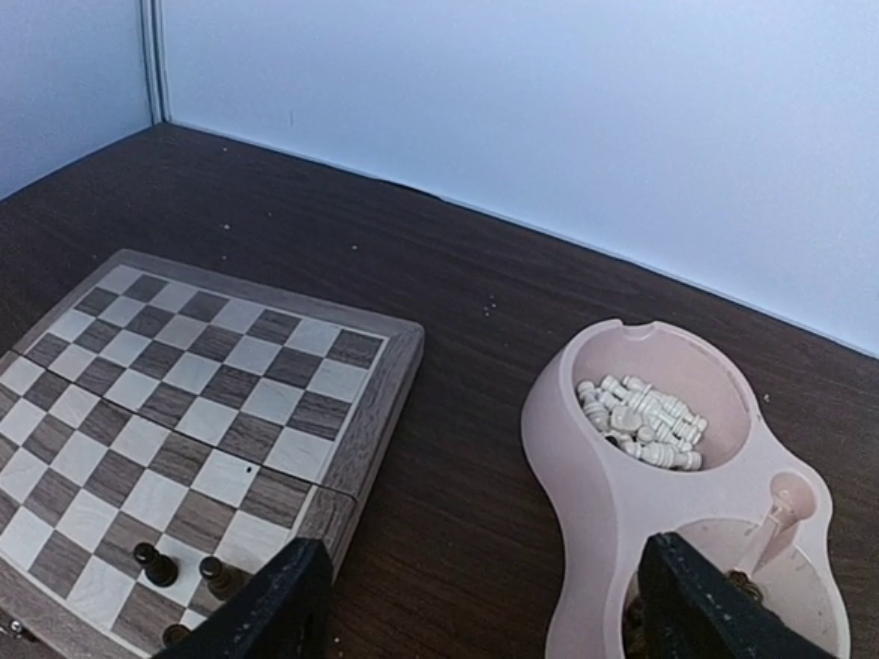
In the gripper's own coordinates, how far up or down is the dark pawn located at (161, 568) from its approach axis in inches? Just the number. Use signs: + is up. -3.8
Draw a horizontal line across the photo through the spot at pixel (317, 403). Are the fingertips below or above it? below
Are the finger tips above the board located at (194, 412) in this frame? no
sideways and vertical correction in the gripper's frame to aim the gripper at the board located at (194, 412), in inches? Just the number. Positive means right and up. -6.6, -3.2
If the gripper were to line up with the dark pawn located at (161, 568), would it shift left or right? left
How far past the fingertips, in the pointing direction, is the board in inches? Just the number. 5.9
